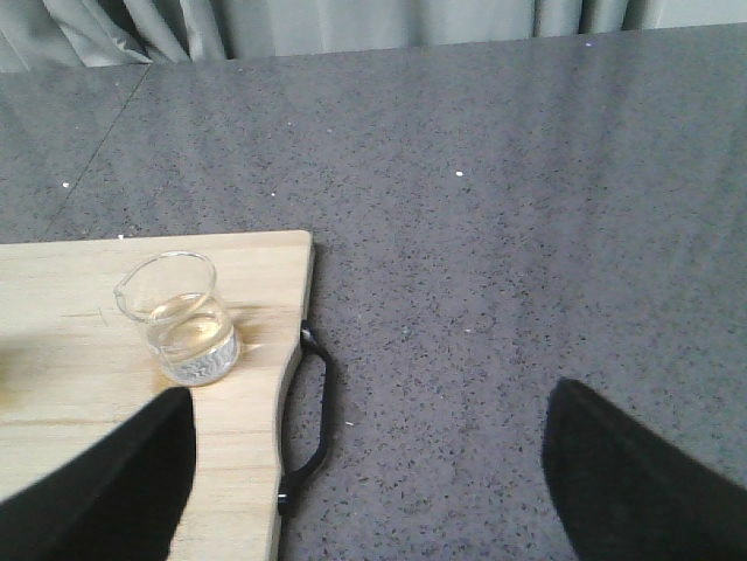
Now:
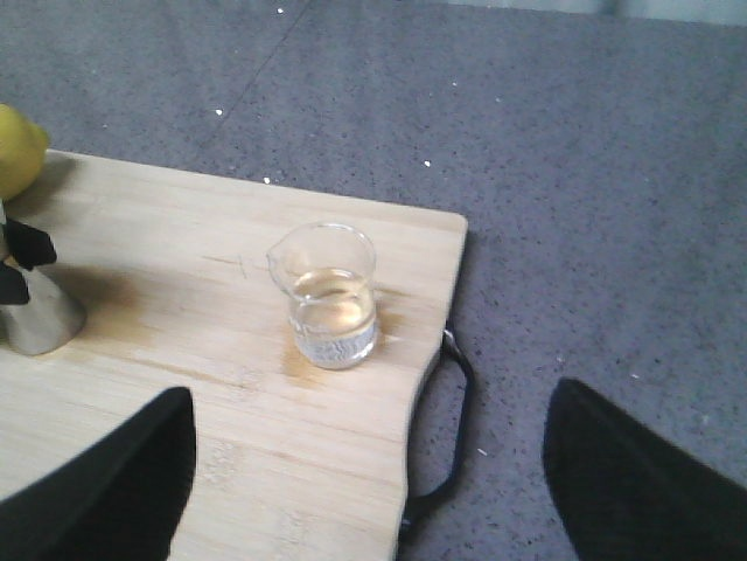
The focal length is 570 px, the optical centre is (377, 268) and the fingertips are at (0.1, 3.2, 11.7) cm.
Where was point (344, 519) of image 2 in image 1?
[226, 507]
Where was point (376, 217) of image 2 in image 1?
[228, 247]
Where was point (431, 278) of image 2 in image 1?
[283, 288]
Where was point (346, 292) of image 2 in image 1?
[201, 315]
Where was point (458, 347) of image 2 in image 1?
[316, 341]
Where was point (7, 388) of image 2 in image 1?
out of view
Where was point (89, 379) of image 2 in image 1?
out of view
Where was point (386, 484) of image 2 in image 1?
[261, 468]
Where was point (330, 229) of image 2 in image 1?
[170, 258]
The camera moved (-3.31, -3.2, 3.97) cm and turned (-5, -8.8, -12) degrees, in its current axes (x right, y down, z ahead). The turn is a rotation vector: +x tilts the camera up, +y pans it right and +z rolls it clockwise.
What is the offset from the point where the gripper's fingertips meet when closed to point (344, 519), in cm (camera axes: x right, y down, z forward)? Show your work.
In image 1: (226, 507)
Lens distortion: small
Without the rotation = (226, 507) rotated by (5, 8.8, 12) degrees = (281, 419)
Shift in y = 419 − 519 = -100 px
Pixels from centre = 419 − 268 = 151 px
Depth = (focal length × move down − pixels from centre × move ahead) / shift = (570 × (-3.2) − 151 × 3.97) / (-100) = (-1824 − 599.47) / (-100) = -2423.47 / (-100) = 24.2 cm
Right of the camera = (x − centre x) × depth / focal length = (344 − 377) × 24.2 / 570 = -1.4 cm
Down from the camera = (y − centre y) × depth / focal length = (519 − 268) × 24.2 / 570 = 10.7 cm
Offset = (right, down, depth) − fingertips = (-1.4, 10.7, 24.2) − (0.1, 3.2, 11.7) = (-1.5, 7.5, 12.5) cm
Would the fingertips close on that exact spot? no
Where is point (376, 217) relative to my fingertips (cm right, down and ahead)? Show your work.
In image 1: (228, 247)
Lens distortion: small
Without the rotation = (228, 247) rotated by (5, 8.8, 12) degrees = (330, 177)
Shift in x = 330 − 376 = -46 px
Pixels from centre = 330 − 377 = -47 px
Depth = (focal length × move right − pixels from centre × move ahead) / shift = (570 × (-3.31) − (-47) × 3.97) / (-46) = (-1886.7 − (-186.59)) / (-46) = -1700.11 / (-46) = 37.0 cm
Right of the camera = (x − centre x) × depth / focal length = (376 − 377) × 37.0 / 570 = -0.1 cm
Down from the camera = (y − centre y) × depth / focal length = (217 − 268) × 37.0 / 570 = -3.3 cm
Offset = (right, down, depth) − fingertips = (-0.1, -3.3, 37.0) − (0.1, 3.2, 11.7) = (-0.2, -6.5, 25.3) cm
Would the fingertips close on that exact spot? no
